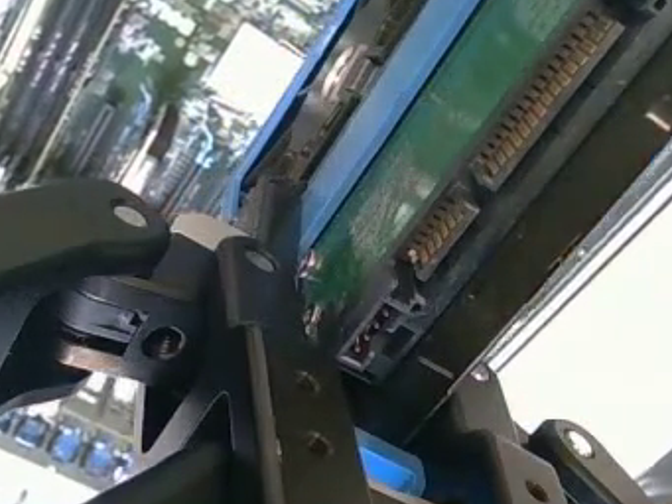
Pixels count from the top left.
Is the camera more than 50 mm away from the surface at 531,95?
[A] No [B] Yes
[B] Yes
Does the surface at 471,138 appear deeper in the image than the surface at 339,46?
[A] Yes [B] No
[B] No
Tell me how far into the scene the surface at 371,44 sits, measured from the camera.
[A] 72 mm [B] 152 mm [C] 34 mm [D] 16 mm
[B] 152 mm
Find the depth of the surface at 20,333.
[A] 59 mm [B] 93 mm [C] 38 mm
[B] 93 mm
